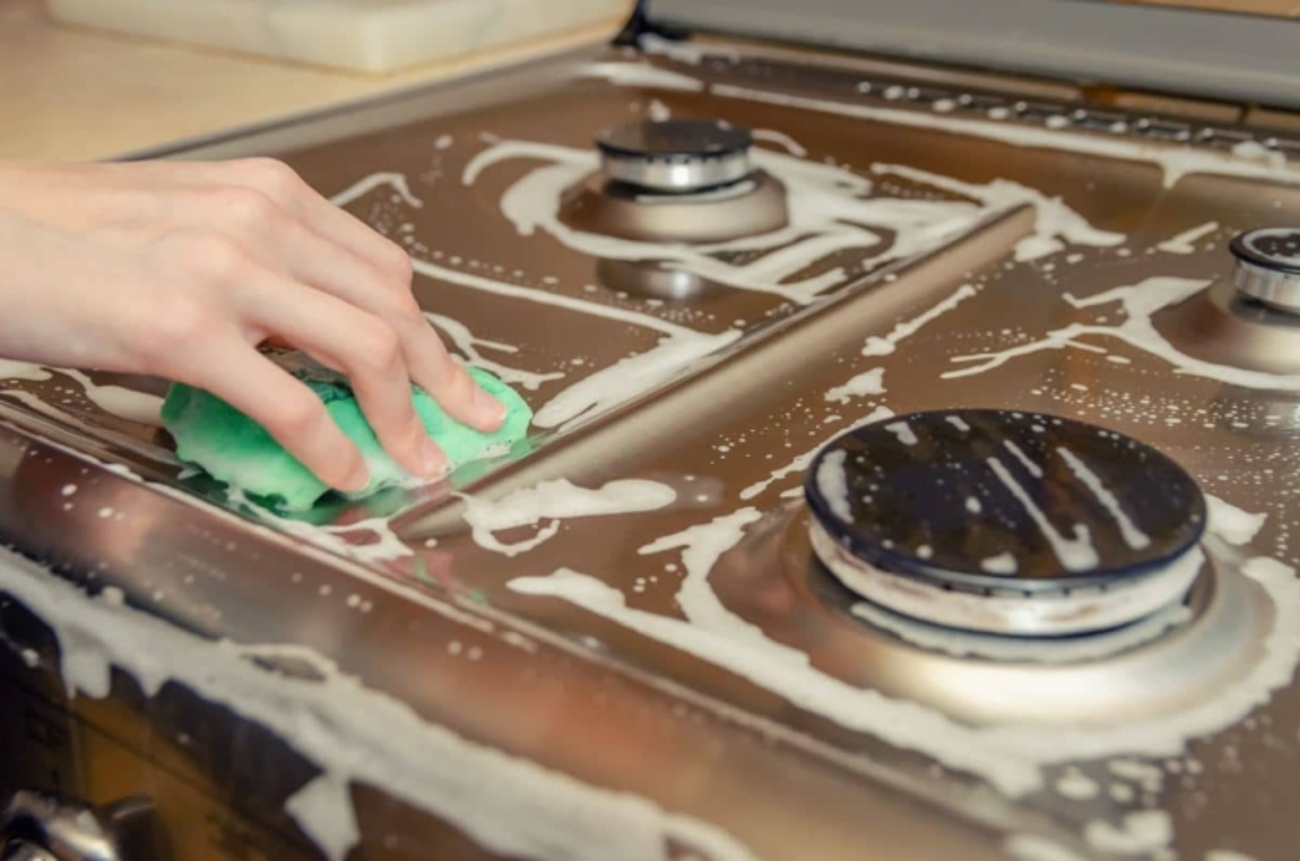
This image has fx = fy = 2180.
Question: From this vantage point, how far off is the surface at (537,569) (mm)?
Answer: 579 mm.

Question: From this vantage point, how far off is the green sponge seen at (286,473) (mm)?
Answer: 593 mm.

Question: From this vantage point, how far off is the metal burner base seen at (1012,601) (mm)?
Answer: 521 mm.

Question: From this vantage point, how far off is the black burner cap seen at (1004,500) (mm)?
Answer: 549 mm.

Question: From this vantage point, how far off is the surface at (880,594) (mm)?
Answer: 538 mm.

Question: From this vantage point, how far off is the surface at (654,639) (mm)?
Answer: 548 mm.

